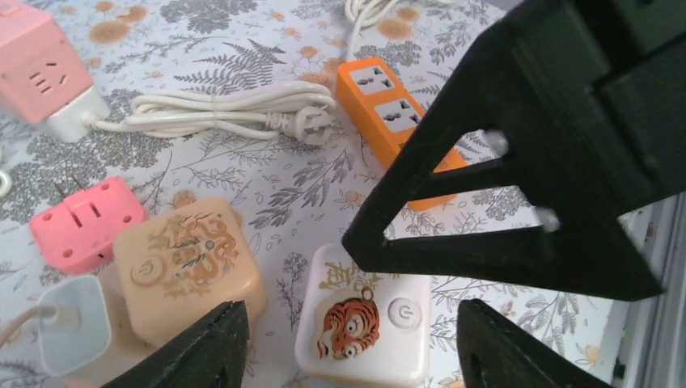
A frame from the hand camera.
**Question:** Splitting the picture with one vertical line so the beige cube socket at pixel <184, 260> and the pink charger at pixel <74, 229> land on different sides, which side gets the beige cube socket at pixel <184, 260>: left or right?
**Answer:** right

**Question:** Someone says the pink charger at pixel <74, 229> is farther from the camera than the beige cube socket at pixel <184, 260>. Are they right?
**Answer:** yes

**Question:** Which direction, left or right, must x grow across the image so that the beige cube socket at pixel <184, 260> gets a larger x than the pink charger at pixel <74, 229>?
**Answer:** right

